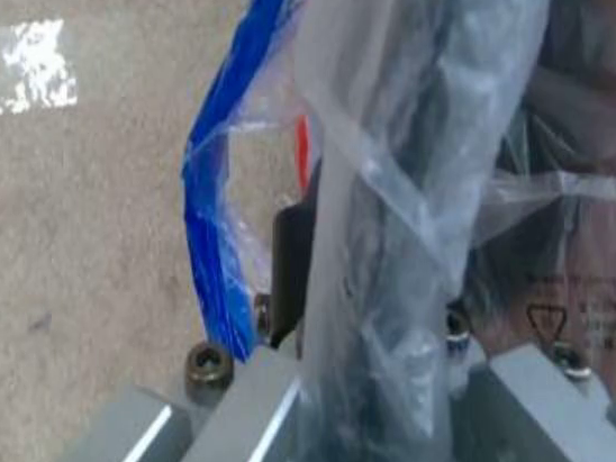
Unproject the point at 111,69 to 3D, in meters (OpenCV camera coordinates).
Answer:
(-0.135, -0.084, 0.369)

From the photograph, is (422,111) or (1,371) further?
(1,371)

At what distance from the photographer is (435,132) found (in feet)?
0.230

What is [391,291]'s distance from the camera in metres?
0.077

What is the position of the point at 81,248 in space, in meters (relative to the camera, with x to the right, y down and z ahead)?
(-0.155, 0.009, 0.373)

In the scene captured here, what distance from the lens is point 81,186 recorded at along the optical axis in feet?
1.215

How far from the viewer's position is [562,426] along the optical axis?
79 millimetres

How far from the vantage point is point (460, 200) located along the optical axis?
7.4 centimetres

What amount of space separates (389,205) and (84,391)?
35.5cm

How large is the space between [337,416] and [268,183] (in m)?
0.322

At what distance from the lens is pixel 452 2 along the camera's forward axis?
6.6 centimetres

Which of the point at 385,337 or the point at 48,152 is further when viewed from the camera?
the point at 48,152

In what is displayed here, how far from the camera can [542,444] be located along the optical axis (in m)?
0.079

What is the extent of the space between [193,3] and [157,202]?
108 mm

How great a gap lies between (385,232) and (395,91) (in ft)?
0.047

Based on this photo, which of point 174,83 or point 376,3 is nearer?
point 376,3

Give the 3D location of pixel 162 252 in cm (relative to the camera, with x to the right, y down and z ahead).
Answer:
(-10.3, 1.1, 38.7)

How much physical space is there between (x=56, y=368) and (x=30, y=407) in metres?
0.025

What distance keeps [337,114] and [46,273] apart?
0.340 metres

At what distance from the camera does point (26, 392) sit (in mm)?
368

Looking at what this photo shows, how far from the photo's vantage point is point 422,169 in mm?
72
